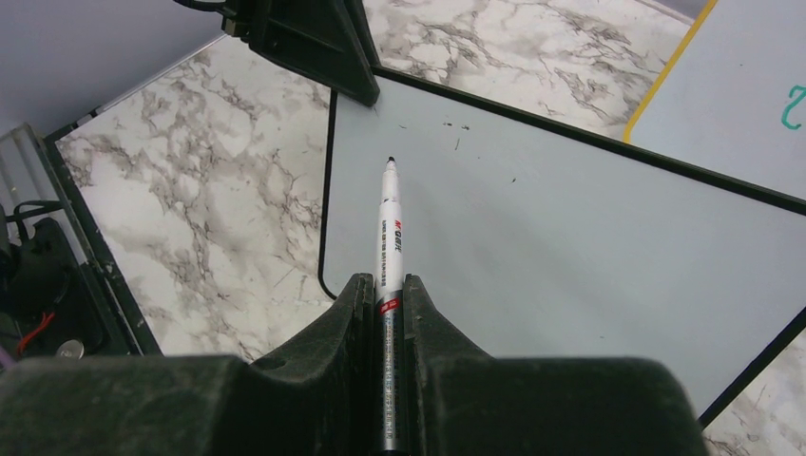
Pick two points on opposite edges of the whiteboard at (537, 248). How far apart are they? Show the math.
True span ≈ 28.6 cm
Endpoints: (326, 178), (781, 330)
Span in the image = √((781 - 326)² + (330 - 178)²) = 480 px
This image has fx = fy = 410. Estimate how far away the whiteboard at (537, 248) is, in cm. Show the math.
Depth = focal length × true span / span in the image = 410 × 28.6 / 480 = 24.4 cm
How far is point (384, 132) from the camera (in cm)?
27.5
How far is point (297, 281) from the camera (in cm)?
41.6
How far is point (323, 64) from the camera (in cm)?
26.5
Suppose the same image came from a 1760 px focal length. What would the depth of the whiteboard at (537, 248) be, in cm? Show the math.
Depth = focal length × true span / span in the image = 1760 × 28.6 / 480 = 104.9 cm
